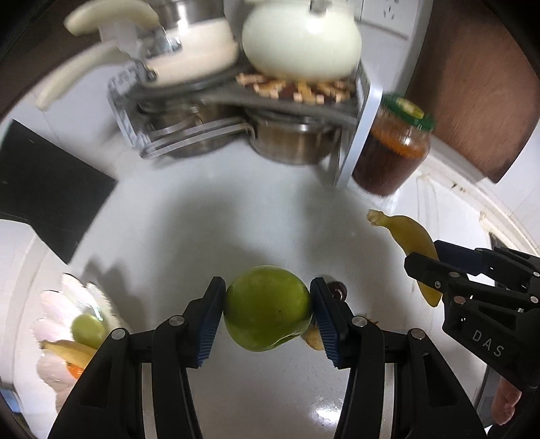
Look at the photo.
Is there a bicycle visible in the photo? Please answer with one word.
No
From this vantage point, how far off is pixel 370,319?
Approximately 19.9 centimetres
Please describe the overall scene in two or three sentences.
Black gripper fingers hold a round green object above a white surface, while a second black gripper at the right holds a yellow object. Pots stand on and beneath a rack at the back, next to a jar with a green lid. A plate holding colourful fruit-like items is at the lower left.
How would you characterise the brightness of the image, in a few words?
Bright and well lit
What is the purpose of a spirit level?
A spirit level is used to check whether a surface is horizontal or vertical.
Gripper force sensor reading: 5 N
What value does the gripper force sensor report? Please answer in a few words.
5 N
